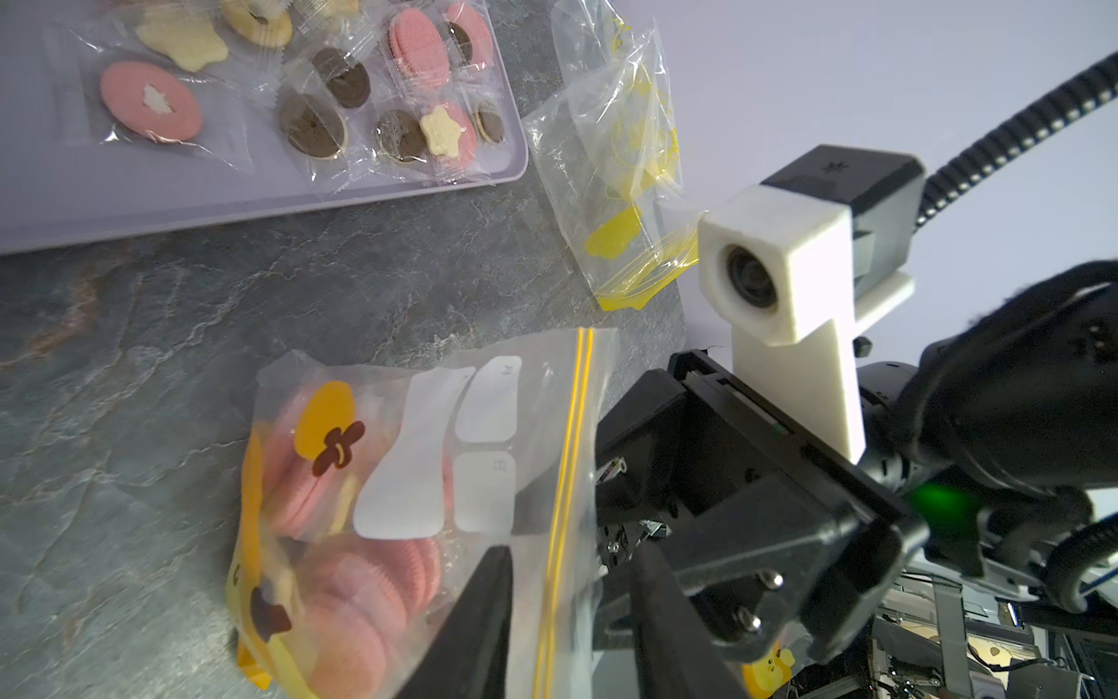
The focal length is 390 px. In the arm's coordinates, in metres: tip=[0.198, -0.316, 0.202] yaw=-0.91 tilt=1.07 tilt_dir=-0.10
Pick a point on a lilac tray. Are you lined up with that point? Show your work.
Lilac tray: at (102, 197)
Where the gripper would land if it went straight down: (288, 498)
Error right in the picture ≈ -0.086 m
Error up in the picture ≈ 0.120 m
Picture right, in the arm's axes = (cos(yaw), sin(yaw)) = (cos(-0.91), sin(-0.91)) = (0.614, -0.790)
Picture up, in the arm's axes = (-sin(yaw), cos(yaw)) = (0.790, 0.614)
Move = error right · picture right + error up · picture up = -0.086 · (0.614, -0.790) + 0.120 · (0.790, 0.614) = (0.042, 0.142) m
Target = tip + move = (0.198, -0.316) + (0.042, 0.142) = (0.240, -0.174) m
Distance to move = √(0.042² + 0.142²) = 0.148 m
Lined up (within 0.02 m)? 0.148 ≥ 0.02, so no
